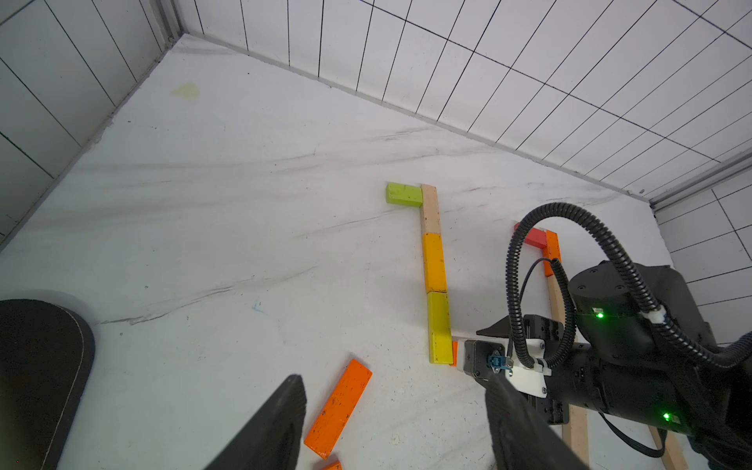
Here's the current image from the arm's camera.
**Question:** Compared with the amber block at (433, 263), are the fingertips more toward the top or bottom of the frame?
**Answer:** Bottom.

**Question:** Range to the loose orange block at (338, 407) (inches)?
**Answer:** ~11.4 inches.

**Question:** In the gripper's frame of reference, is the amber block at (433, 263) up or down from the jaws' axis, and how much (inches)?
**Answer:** 5.0 inches down.

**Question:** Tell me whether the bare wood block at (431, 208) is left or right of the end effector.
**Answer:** Right.

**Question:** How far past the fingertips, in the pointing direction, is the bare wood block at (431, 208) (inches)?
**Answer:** ~13.7 inches.

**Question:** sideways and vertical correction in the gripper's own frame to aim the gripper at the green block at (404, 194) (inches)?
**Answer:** 1.0 inches right, 2.0 inches down.

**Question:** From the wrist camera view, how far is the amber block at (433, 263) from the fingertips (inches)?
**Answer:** ~12.3 inches.

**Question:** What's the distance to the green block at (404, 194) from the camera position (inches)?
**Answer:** ~17.1 inches.

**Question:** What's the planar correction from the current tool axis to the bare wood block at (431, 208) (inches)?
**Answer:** 2.8 inches right, 2.8 inches down.

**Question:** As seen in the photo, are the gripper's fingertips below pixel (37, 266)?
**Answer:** Yes.

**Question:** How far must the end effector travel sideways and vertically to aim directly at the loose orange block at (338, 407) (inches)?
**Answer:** 2.2 inches left, 7.9 inches down.

